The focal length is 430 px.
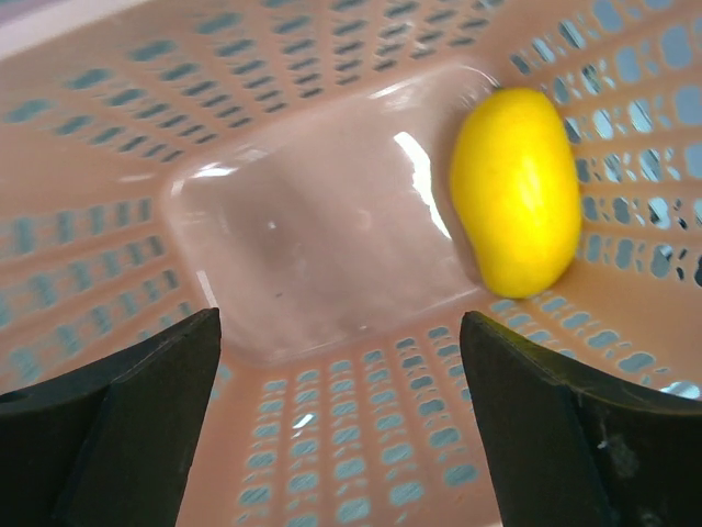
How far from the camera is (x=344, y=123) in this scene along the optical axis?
10.47 inches

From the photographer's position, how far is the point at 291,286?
29.3 cm

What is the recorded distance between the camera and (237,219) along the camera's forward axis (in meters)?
0.282

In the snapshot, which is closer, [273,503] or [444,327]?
[273,503]

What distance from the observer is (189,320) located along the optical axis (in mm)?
133

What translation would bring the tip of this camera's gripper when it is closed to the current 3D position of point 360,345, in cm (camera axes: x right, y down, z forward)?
(1.3, 3.4, 14.5)

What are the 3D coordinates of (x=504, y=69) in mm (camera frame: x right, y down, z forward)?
(95, -118, 255)

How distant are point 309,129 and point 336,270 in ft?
0.302

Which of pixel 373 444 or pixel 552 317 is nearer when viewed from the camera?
pixel 373 444

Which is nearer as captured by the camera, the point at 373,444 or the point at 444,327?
the point at 373,444

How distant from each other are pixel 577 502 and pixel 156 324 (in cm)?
21.1

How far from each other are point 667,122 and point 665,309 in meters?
0.083

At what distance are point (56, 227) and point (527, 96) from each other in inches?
9.26

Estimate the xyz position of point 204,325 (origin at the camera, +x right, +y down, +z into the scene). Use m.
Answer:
(-0.044, 0.018, 0.135)

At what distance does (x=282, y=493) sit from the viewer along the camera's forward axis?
190 mm

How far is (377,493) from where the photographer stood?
17.5cm

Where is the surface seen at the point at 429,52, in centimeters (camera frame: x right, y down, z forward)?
(4.5, -11.6, 23.0)

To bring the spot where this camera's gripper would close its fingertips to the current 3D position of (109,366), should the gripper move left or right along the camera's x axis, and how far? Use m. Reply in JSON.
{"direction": "left", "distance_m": 0.050}

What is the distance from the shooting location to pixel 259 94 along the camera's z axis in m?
0.203

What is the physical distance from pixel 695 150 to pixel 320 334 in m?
0.225

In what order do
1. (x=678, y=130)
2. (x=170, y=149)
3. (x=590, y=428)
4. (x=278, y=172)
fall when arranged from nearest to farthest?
(x=590, y=428)
(x=678, y=130)
(x=170, y=149)
(x=278, y=172)

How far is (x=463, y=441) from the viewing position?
7.26 inches

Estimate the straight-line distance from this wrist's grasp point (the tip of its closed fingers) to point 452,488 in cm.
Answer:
8.2

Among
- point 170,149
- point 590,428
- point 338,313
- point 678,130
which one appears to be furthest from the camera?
point 338,313

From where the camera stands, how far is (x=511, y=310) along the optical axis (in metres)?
0.271

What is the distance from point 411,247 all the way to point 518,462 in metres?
0.196

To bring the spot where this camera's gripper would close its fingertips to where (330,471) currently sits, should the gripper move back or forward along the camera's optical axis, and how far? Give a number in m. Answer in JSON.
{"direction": "forward", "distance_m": 0.044}
